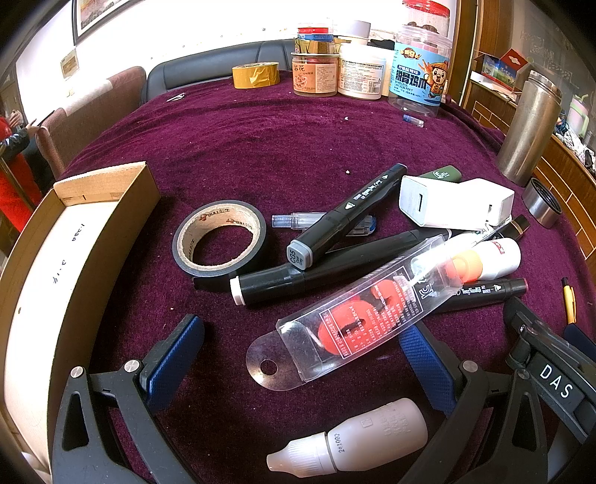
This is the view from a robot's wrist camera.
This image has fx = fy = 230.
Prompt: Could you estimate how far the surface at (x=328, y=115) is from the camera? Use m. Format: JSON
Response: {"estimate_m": 0.271}

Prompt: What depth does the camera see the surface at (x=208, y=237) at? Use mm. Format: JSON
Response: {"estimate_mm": 144}

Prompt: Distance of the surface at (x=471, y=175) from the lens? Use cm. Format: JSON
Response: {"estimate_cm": 20.0}

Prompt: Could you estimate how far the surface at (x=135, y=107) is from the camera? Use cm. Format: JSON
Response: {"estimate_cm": 103.8}

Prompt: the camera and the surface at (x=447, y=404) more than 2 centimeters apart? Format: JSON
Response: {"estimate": true}

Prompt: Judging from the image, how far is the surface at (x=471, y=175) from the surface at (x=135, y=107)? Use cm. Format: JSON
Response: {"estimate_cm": 182.1}

